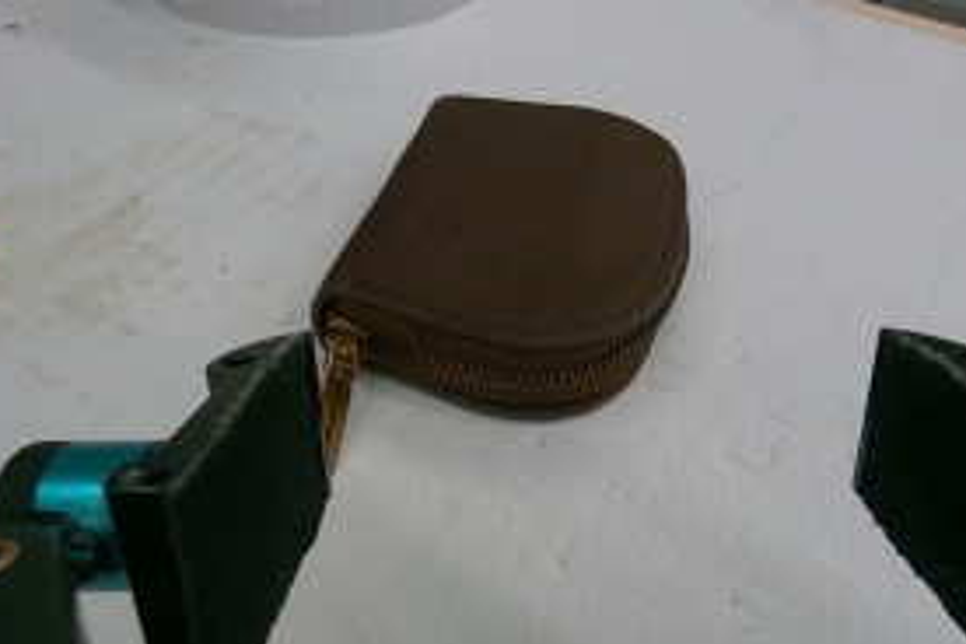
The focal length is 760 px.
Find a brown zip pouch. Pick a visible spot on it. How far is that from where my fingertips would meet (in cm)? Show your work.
Where the fingertips would meet: at (591, 463), depth ≈ 11.2 cm
Brown zip pouch: at (498, 292), depth ≈ 18.0 cm
Forward = object depth - fingertip depth = 18.0 - 11.2 = 6.8 cm
Right of the fingertips ≈ -1.7 cm
Down from the fingertips ≈ -3.7 cm
Total distance = √(forward² + right² + down²) = √(6.8² + (-1.7)² + (-3.7)²) = 7.9 cm
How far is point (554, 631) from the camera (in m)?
0.155
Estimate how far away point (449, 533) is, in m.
0.169
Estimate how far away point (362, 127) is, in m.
0.275
